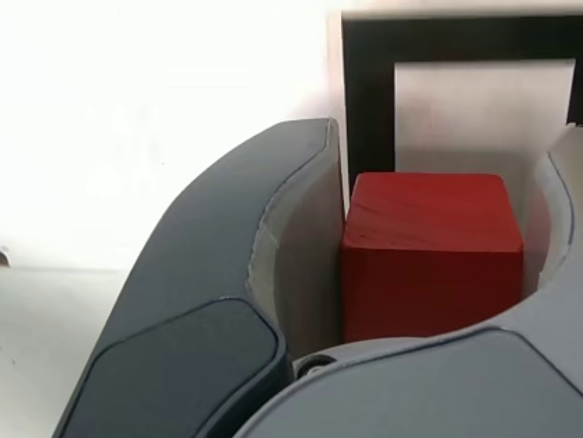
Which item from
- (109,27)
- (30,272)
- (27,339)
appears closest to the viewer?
(109,27)

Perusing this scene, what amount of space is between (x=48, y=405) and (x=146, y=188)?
15.8cm

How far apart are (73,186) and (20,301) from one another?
0.077m

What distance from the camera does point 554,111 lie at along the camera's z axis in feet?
0.602

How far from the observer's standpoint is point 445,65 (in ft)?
0.597

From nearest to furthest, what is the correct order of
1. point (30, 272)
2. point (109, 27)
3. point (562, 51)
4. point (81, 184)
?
point (562, 51)
point (109, 27)
point (81, 184)
point (30, 272)

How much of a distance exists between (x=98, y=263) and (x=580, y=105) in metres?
0.211

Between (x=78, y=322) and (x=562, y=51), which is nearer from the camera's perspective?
(x=562, y=51)

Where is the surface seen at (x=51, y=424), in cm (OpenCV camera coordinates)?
(-13.3, 11.3, 32.3)

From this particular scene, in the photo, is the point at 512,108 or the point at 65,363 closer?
the point at 512,108

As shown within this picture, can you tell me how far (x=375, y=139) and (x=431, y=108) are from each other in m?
0.024

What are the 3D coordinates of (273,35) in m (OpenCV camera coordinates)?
(-0.006, -0.064, 0.188)

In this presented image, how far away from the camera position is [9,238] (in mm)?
257

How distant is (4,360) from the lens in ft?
0.988

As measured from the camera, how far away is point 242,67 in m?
0.196

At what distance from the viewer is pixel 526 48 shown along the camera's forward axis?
17.4 centimetres

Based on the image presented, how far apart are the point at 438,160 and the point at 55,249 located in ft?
0.570

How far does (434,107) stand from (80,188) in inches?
5.86

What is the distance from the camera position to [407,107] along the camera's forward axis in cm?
19.2

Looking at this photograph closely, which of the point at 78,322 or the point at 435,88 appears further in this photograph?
the point at 78,322

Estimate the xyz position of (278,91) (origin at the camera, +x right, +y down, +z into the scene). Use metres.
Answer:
(-0.004, -0.047, 0.198)

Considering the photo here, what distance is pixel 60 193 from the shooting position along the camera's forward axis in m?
0.239

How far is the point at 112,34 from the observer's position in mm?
198
